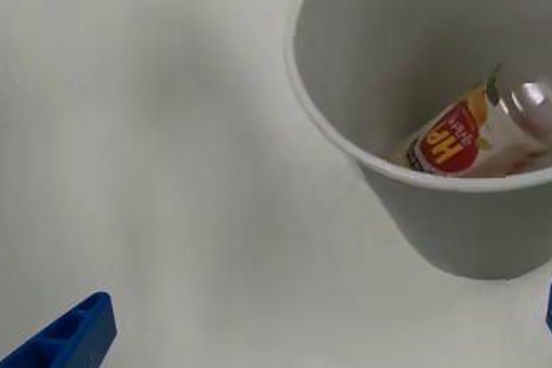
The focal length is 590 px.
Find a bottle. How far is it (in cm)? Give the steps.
Position in the image: (517, 116)
Opposite edges: (498, 68), (537, 160)
Size in pixels = √((537 − 498)² + (160 − 68)²) = 100 px
Real size ≈ 7.1 cm
Depth = focal length × real size ÷ size in pixels = 590 × 7.1 ÷ 100 = 41.9 cm
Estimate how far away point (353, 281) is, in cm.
49.0
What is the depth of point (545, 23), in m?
0.411
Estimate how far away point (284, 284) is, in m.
0.503
